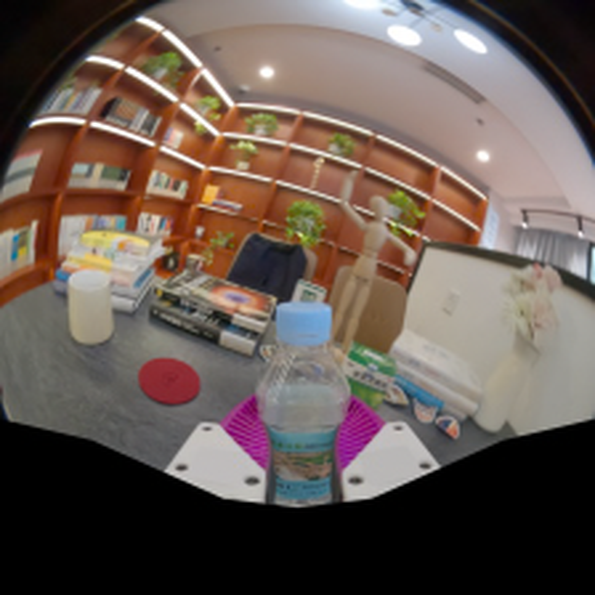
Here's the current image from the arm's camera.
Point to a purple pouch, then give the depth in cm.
No purple pouch in view, so I can't say.
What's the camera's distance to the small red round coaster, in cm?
The small red round coaster is at a depth of 25.1 centimetres.
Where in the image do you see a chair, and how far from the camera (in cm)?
<266, 264>, 100.7 centimetres
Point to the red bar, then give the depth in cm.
This photo doesn't show any red bar.
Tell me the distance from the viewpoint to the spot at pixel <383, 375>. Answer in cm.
From where the picture was taken, the spot at pixel <383, 375> is about 31.1 centimetres away.
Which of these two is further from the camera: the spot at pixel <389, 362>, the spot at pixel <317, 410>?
Of the spot at pixel <389, 362> and the spot at pixel <317, 410>, the one with the larger depth is the spot at pixel <389, 362>.
